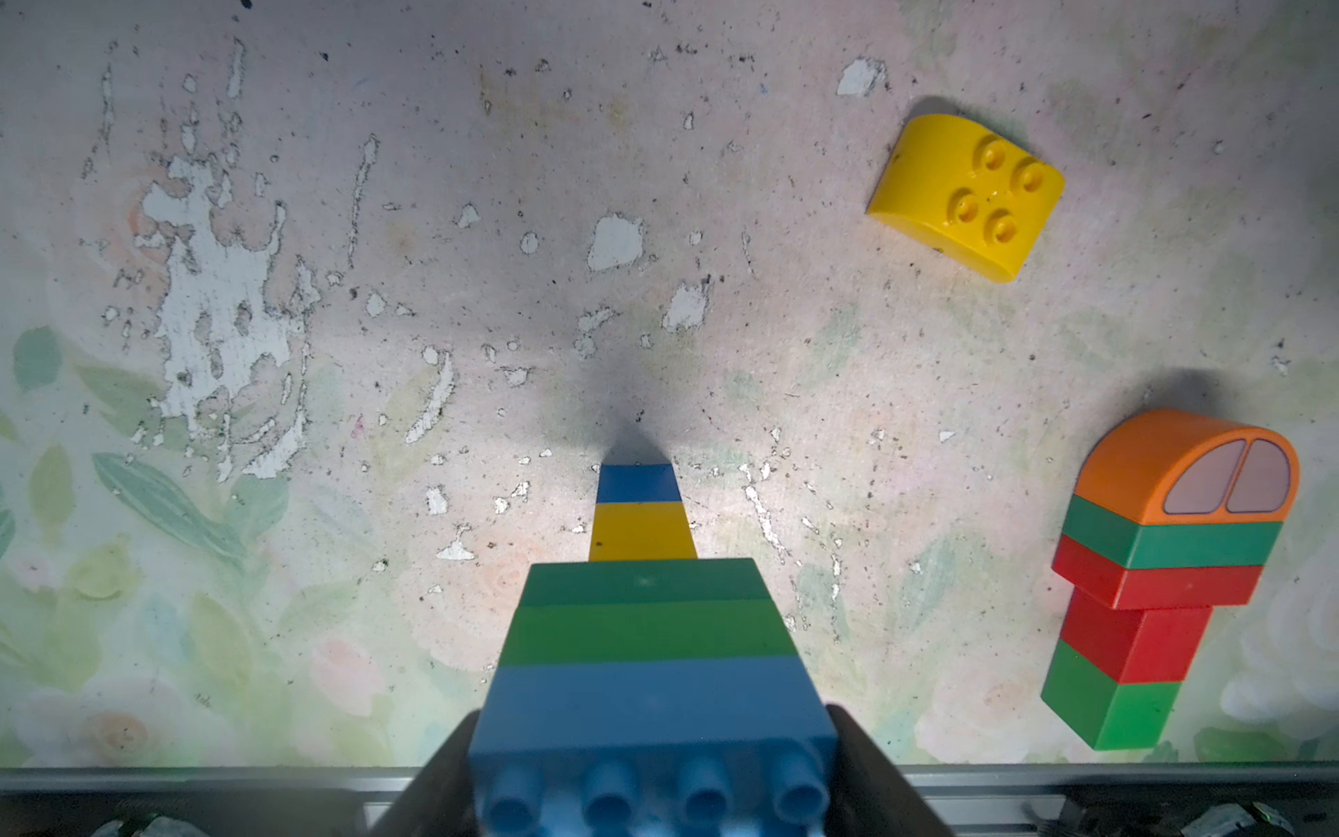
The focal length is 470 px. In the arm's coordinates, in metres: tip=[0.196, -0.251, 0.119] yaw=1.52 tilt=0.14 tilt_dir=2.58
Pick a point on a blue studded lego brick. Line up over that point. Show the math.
Blue studded lego brick: pixel (630, 483)
Going straight down, the gripper lands at: (637, 479)
Offset right in the picture ≈ -0.003 m
Offset up in the picture ≈ 0.006 m
Picture right, in the arm's axes = (cos(yaw), sin(yaw)) = (cos(1.52), sin(1.52)) = (0.051, 0.999)
Picture up, in the arm's axes = (-sin(yaw), cos(yaw)) = (-0.999, 0.051)
Move = offset right · picture right + offset up · picture up = -0.003 · (0.051, 0.999) + 0.006 · (-0.999, 0.051) = (-0.006, -0.003) m
Target = tip + move = (0.196, -0.251) + (-0.006, -0.003) = (0.190, -0.254) m
Length of the move = √((-0.006)² + (-0.003)²) = 0.007 m
Lined up before the move (within 0.02 m)? 0.007 < 0.02, so yes
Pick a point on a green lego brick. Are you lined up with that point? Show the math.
Green lego brick: pixel (1118, 716)
Going straight down, the gripper lands at: (637, 479)
Offset right in the picture ≈ 0.221 m
Offset up in the picture ≈ -0.105 m
Picture right, in the arm's axes = (cos(yaw), sin(yaw)) = (cos(1.52), sin(1.52)) = (0.051, 0.999)
Picture up, in the arm's axes = (-sin(yaw), cos(yaw)) = (-0.999, 0.051)
Move = offset right · picture right + offset up · picture up = 0.221 · (0.051, 0.999) + (-0.105) · (-0.999, 0.051) = (0.116, 0.215) m
Target = tip + move = (0.196, -0.251) + (0.116, 0.215) = (0.312, -0.036) m
Length of the move = √(0.116² + 0.215²) = 0.244 m
Lined up (within 0.02 m)? 0.244 ≥ 0.02, so no
